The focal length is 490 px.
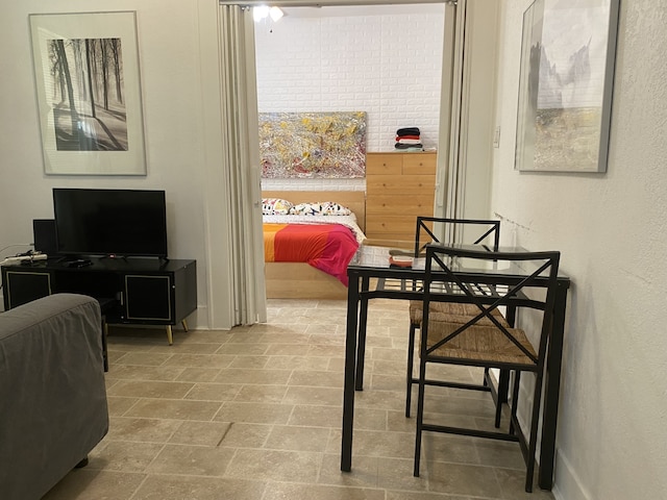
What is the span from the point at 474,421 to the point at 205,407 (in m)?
1.33

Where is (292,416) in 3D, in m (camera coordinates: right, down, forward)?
(-0.20, 0.81, 2.38)

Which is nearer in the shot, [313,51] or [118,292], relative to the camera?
[118,292]

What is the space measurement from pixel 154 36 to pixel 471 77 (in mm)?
2167

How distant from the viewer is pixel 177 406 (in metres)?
2.47

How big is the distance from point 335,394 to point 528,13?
84.9 inches

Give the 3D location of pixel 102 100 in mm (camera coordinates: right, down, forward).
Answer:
(-1641, -1063, 3467)

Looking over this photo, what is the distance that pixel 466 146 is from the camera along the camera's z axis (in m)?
3.25

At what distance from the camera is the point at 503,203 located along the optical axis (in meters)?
2.81

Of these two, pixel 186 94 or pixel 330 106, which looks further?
pixel 330 106

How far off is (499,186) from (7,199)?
356 centimetres

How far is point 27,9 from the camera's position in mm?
3439

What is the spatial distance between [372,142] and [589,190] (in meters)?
4.75

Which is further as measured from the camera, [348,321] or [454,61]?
[454,61]

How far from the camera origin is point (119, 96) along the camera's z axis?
3447 mm

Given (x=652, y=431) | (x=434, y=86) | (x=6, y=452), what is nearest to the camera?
(x=652, y=431)

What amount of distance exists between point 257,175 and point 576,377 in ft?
8.35

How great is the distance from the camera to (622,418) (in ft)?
4.46

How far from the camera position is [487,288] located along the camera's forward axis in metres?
2.16

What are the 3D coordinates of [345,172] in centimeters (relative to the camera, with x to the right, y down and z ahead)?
(15, -99, 625)

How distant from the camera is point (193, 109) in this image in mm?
3414

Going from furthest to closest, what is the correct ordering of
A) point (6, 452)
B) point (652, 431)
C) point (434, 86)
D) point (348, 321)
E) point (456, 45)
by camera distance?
point (434, 86) > point (456, 45) > point (348, 321) > point (6, 452) > point (652, 431)

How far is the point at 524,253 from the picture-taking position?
1.57m
